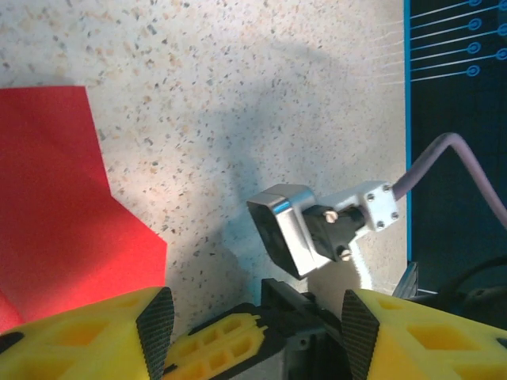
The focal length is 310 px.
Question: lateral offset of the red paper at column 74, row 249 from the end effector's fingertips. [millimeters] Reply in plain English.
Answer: To be in line with the red paper at column 74, row 249, the fingertips should slide 72 millimeters left.

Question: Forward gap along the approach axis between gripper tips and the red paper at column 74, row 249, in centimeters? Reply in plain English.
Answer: The forward offset of the red paper at column 74, row 249 from the gripper's fingertips along the approach axis is 2.8 centimeters.

